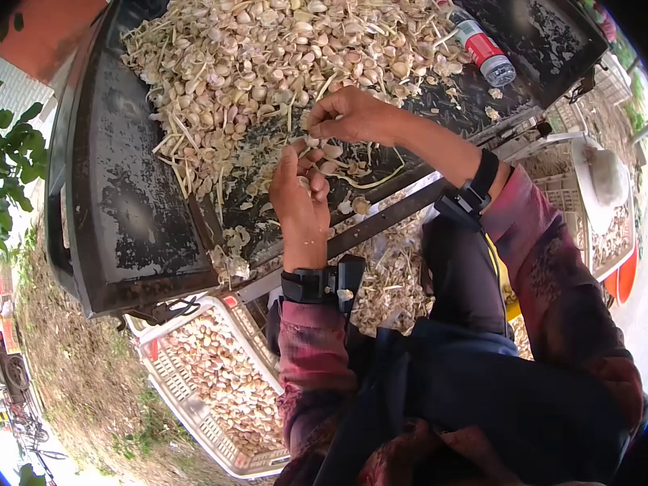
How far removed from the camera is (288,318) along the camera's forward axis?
28.9 cm

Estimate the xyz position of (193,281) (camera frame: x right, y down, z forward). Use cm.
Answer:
(-17.1, 5.0, 29.1)

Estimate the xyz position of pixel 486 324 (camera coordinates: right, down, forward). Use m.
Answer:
(0.304, 0.148, 0.373)

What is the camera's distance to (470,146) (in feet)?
0.729

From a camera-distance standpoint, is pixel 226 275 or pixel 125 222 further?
pixel 226 275

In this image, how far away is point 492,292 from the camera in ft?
1.186

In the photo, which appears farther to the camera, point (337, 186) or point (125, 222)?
point (337, 186)

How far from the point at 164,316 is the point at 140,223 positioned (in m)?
0.111

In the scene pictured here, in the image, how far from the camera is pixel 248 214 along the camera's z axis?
0.366 meters

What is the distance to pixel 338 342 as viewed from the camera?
299mm

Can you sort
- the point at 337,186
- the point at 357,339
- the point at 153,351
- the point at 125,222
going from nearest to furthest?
1. the point at 125,222
2. the point at 337,186
3. the point at 357,339
4. the point at 153,351

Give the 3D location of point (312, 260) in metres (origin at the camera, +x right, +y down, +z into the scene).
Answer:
(-0.013, 0.020, 0.287)

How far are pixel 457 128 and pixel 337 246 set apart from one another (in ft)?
0.860

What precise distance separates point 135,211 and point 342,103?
272mm

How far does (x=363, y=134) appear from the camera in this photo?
0.246 meters

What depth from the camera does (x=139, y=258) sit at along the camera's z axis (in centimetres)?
21.3

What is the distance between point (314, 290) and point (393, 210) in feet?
0.496

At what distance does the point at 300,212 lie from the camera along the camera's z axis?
0.274 m

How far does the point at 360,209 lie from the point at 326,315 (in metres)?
0.146

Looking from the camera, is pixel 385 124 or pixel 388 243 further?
pixel 388 243

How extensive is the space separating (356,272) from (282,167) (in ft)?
0.502

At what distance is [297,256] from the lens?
28.2 centimetres

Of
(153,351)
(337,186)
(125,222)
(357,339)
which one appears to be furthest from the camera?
(153,351)
